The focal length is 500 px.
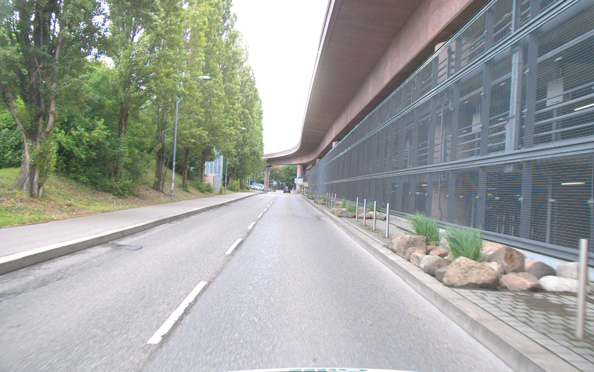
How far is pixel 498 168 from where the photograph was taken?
12.0m

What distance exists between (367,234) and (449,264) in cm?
620

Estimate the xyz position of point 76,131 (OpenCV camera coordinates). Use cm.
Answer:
(-1188, -257, 2635)

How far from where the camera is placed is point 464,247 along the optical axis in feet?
25.5

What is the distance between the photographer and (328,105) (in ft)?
187

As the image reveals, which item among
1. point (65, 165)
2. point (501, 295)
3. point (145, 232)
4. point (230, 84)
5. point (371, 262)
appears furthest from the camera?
point (230, 84)

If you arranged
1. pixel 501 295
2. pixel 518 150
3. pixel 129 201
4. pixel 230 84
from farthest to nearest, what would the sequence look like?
pixel 230 84 > pixel 129 201 > pixel 518 150 > pixel 501 295

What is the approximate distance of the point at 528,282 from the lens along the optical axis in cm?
693

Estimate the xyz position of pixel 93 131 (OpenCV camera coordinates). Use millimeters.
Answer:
(-11151, -2631, 26713)

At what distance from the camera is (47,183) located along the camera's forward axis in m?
23.2

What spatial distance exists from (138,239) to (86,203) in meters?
11.7

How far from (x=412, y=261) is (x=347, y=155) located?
119ft

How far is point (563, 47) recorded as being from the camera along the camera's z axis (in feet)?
30.9

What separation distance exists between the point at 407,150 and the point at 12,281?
665 inches

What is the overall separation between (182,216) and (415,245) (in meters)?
14.0

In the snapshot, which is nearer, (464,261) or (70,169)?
(464,261)

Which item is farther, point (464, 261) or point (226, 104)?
point (226, 104)

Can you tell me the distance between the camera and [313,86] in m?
47.0

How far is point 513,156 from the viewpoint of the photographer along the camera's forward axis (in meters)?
11.2

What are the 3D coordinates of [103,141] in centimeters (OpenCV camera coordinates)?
(-1063, -210, 2679)

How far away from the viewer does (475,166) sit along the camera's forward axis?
13579 millimetres

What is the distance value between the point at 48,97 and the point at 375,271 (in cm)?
1552

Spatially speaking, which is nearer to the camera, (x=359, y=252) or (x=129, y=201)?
(x=359, y=252)
